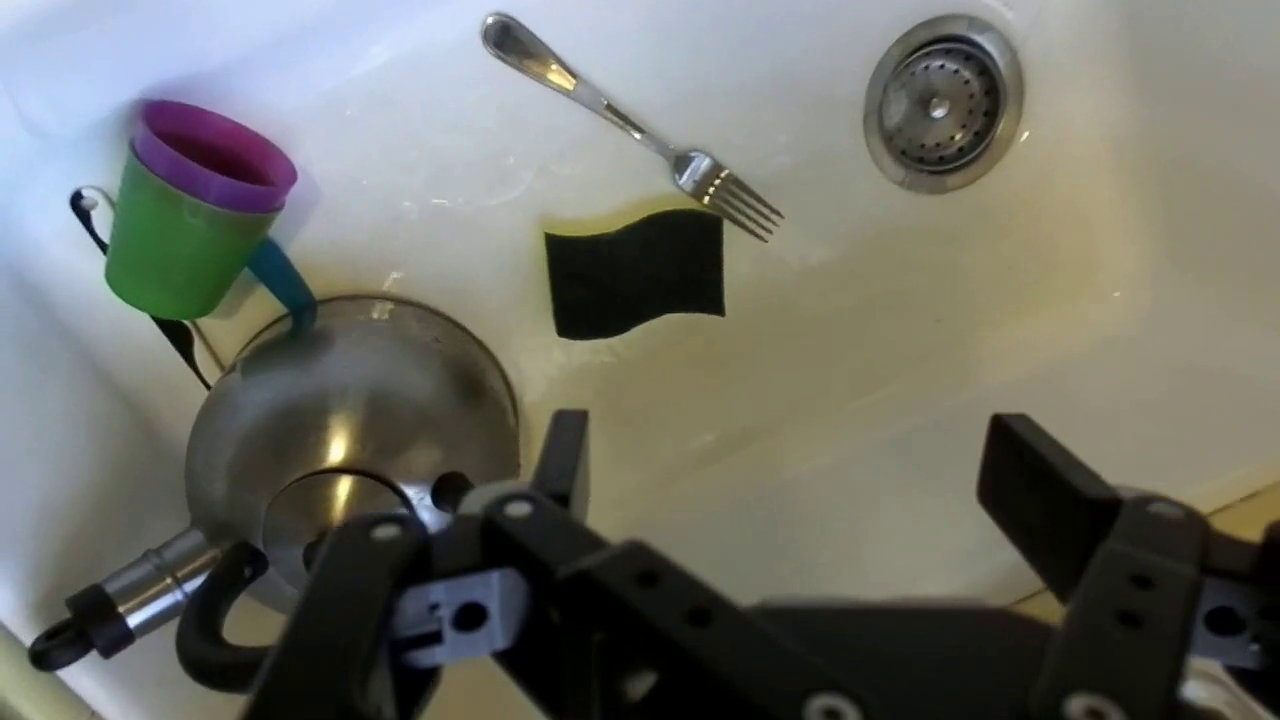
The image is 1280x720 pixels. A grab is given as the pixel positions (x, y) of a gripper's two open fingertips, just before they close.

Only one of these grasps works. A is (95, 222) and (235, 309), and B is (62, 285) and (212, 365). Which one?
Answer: A

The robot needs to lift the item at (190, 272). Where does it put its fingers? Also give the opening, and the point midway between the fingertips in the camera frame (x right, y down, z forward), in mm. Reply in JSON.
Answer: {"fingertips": [[100, 178], [262, 267]], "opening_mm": 87, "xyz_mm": [-252, -76, 402]}

